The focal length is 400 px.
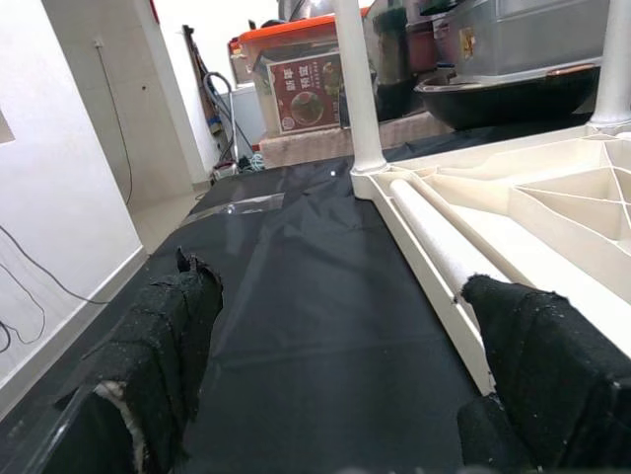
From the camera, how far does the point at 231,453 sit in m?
0.21

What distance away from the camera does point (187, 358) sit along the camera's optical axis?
80mm

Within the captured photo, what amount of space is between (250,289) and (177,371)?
29.3cm

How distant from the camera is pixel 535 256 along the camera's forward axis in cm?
31.9

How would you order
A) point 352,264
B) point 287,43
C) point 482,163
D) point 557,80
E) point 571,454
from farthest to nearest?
1. point 287,43
2. point 557,80
3. point 482,163
4. point 352,264
5. point 571,454

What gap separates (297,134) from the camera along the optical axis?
1093mm

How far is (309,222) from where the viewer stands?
1.598 feet

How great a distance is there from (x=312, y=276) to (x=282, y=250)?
73mm

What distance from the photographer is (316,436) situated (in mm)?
212

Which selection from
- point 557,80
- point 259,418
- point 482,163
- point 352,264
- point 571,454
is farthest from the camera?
point 557,80

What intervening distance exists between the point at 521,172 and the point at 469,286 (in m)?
0.45

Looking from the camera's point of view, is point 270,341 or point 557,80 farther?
point 557,80

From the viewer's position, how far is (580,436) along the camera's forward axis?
6.5 centimetres

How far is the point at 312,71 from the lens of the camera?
103.2cm

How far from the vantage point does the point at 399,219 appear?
391 mm

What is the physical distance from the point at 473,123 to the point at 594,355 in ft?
2.57

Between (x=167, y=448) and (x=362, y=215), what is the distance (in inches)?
16.53

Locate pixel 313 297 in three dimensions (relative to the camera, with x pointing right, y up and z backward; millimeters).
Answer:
(-6, -49, -335)

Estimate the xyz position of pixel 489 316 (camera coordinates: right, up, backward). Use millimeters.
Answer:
(39, -18, -93)

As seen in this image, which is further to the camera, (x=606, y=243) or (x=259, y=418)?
(x=606, y=243)

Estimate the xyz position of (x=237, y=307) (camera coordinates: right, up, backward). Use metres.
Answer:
(-0.070, -0.059, -0.340)

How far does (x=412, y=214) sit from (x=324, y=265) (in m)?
0.10

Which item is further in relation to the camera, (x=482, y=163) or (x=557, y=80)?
(x=557, y=80)
